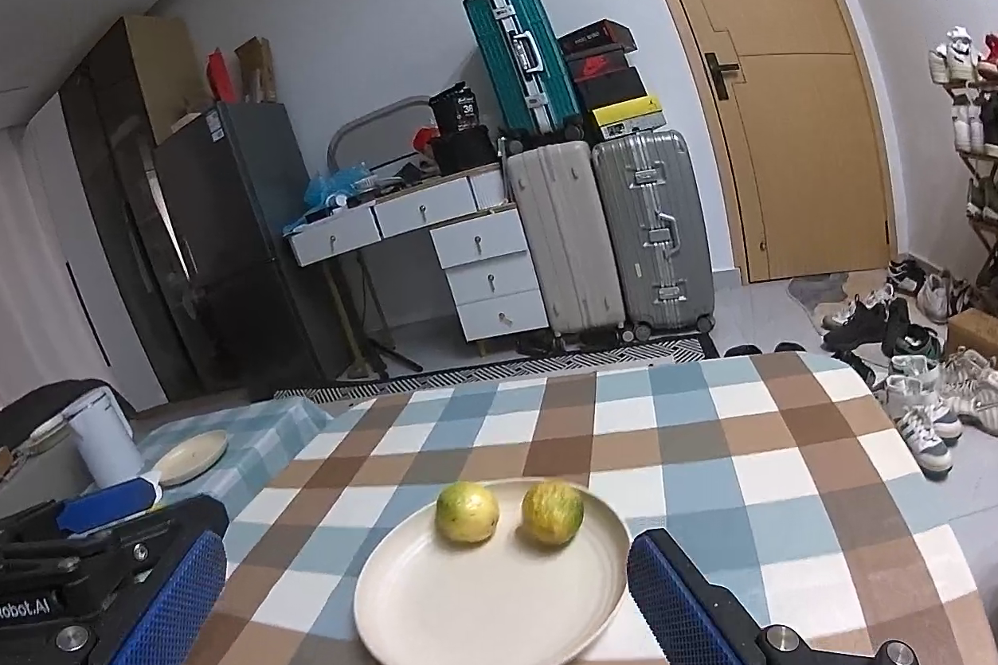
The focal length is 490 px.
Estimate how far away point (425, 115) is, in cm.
198.5
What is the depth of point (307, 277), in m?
2.214
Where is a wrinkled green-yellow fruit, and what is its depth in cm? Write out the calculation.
Pixel: (467, 510)
Edge pixels: (436, 512), (499, 512)
Size in pixels = 499 - 436 = 63 px
Actual size ≈ 4.9 cm
Distance from the camera = focal length × actual size / size in pixels = 490 × 4.9 / 63 = 38.1 cm
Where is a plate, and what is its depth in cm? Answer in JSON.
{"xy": [503, 612], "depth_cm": 31.0}
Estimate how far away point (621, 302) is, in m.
1.692
